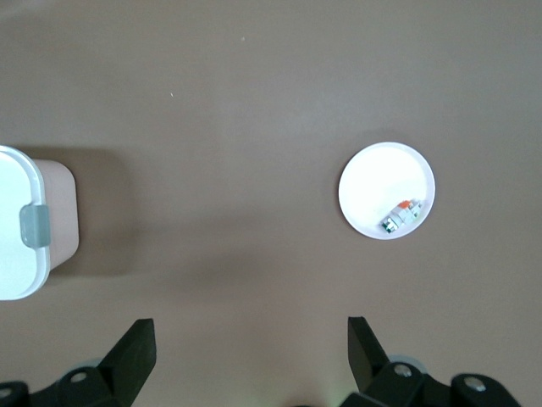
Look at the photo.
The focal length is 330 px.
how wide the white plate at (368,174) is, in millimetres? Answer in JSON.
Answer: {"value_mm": 187}
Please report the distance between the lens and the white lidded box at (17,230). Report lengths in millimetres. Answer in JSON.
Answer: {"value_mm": 491}
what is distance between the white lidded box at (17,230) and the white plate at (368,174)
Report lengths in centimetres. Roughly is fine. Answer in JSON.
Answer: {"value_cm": 60}
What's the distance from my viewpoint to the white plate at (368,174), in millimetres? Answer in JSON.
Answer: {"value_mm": 629}
